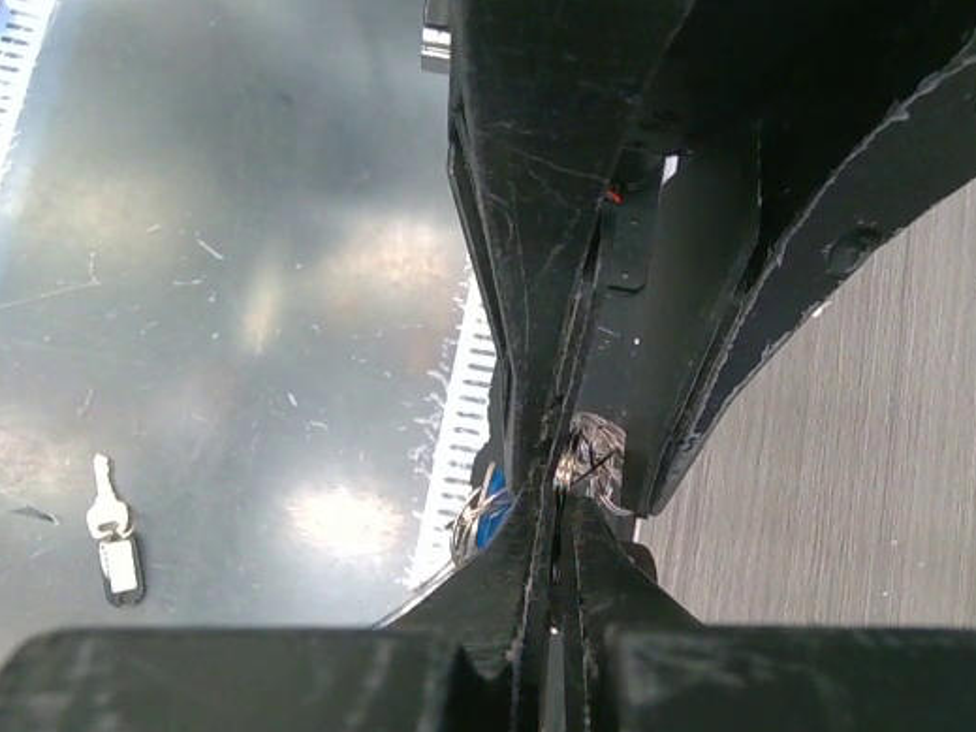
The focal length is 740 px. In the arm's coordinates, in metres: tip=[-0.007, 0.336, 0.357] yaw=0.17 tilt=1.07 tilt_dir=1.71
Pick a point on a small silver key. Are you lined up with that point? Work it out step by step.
Small silver key: at (119, 552)
Spot straight below the gripper: (541, 549)
Gap right in the image ≈ -0.267 m
Gap up in the image ≈ -0.005 m
Image right, in the arm's axes = (cos(yaw), sin(yaw)) = (cos(0.17), sin(0.17)) = (0.986, 0.169)
Image up, in the arm's axes = (-sin(yaw), cos(yaw)) = (-0.169, 0.986)
Move = gap right × image right + gap up × image up = -0.267 × (0.986, 0.169) + (-0.005) × (-0.169, 0.986) = (-0.262, -0.050) m
Target = tip + move = (-0.007, 0.336) + (-0.262, -0.050) = (-0.269, 0.286) m
Length of the move = √((-0.262)² + (-0.050)²) = 0.267 m
Lined up (within 0.02 m)? 0.267 ≥ 0.02, so no
